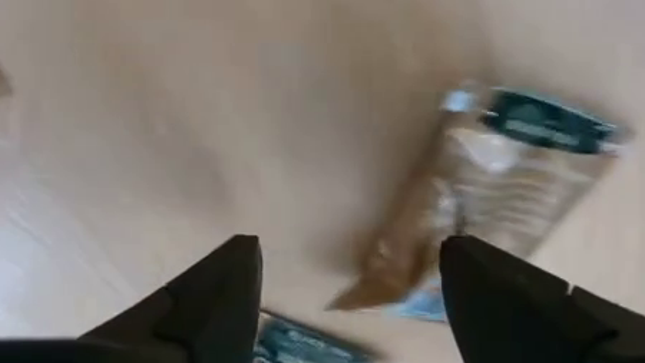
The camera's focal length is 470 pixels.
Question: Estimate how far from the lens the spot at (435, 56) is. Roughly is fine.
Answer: 11 centimetres, roughly.

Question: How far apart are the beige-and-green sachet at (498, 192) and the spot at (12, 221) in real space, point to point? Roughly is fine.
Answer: approx 13 centimetres

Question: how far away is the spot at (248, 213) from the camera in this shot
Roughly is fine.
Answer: Maybe 13 centimetres.

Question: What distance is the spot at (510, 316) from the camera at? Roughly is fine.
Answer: Its depth is about 7 centimetres.

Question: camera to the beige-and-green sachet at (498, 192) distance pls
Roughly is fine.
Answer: I'd say 13 centimetres.

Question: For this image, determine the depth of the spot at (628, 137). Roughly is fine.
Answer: Approximately 13 centimetres.

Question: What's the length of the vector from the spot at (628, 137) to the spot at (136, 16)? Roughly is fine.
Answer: It comes to 13 centimetres.

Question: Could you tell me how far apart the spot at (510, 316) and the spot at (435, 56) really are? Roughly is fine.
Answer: About 6 centimetres.

